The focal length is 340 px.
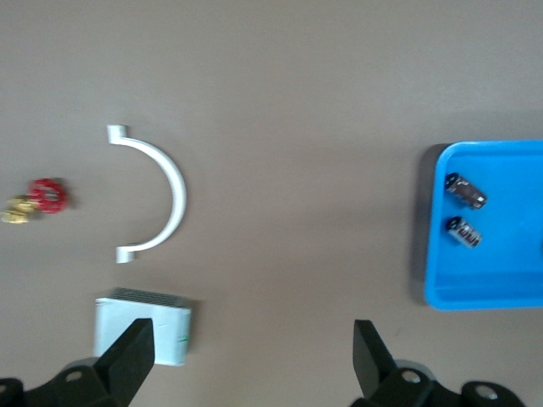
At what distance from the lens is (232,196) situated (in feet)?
1.659

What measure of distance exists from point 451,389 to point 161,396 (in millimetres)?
510

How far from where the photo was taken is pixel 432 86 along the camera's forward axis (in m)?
0.488

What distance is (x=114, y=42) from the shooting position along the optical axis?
1.499 feet

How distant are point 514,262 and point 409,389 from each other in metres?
0.578

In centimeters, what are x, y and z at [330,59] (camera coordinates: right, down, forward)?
(8.3, -20.1, 47.5)

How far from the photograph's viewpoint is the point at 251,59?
0.470m

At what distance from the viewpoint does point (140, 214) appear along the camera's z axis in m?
0.504

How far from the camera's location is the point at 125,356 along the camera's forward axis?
122 mm

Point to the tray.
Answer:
(490, 280)

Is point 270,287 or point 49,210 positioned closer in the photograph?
point 49,210

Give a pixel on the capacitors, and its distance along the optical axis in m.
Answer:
[465, 191], 0.493 m

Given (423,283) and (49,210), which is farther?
(423,283)

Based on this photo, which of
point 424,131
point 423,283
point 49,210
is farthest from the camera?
point 423,283

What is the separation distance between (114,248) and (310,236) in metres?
0.300

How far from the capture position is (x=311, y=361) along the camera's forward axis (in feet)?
1.859

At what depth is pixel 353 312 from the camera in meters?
0.553

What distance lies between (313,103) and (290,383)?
1.517ft

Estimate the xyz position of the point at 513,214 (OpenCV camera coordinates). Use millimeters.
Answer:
(386, 17, 531)
